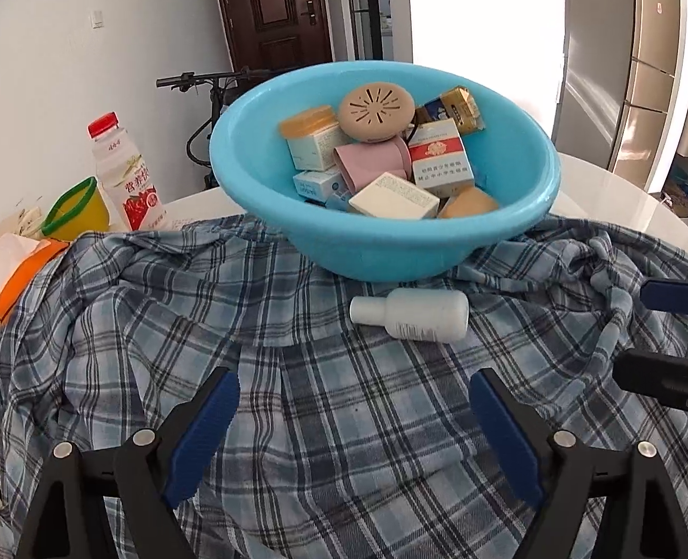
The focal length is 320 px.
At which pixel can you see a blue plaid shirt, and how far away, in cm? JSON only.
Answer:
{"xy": [334, 400], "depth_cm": 22.6}

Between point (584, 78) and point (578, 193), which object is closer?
point (578, 193)

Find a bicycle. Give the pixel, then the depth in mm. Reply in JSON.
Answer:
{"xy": [213, 95], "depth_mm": 1077}

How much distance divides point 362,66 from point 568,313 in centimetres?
35.5

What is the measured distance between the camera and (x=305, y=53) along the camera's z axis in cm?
325.5

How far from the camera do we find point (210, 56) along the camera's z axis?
227.9cm

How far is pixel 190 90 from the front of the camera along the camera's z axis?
5.779 feet

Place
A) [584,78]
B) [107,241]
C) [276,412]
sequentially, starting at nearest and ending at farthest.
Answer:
[276,412] → [107,241] → [584,78]

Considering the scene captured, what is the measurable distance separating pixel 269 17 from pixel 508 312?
13.675 ft

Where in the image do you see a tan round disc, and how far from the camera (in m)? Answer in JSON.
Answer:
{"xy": [377, 108], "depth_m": 0.305}

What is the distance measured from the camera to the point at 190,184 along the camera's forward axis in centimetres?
172.3

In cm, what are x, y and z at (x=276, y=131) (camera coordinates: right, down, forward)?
(-7.5, -16.2, 32.3)

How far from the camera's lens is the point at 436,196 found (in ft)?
0.949

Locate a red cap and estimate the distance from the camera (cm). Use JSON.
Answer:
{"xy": [103, 126], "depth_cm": 27.4}

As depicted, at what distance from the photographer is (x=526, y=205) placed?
0.181 metres

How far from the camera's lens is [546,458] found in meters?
0.061

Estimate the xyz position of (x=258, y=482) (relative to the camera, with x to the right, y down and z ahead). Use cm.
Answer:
(-6.0, 13.9, 18.5)

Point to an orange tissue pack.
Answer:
(18, 269)

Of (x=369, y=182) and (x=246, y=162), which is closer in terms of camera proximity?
(x=246, y=162)

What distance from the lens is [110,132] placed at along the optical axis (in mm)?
283

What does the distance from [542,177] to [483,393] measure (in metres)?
0.189

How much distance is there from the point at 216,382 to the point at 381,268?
0.572ft

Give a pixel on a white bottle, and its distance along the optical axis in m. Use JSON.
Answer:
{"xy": [410, 316], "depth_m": 0.229}
